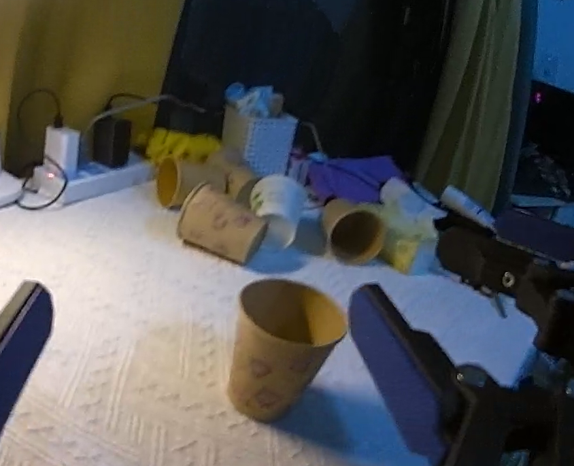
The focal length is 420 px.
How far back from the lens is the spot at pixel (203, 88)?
781 millimeters.
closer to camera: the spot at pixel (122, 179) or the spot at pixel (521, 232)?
The spot at pixel (521, 232).
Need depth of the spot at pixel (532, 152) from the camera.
1629 millimeters.
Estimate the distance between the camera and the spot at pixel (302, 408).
298 millimeters.
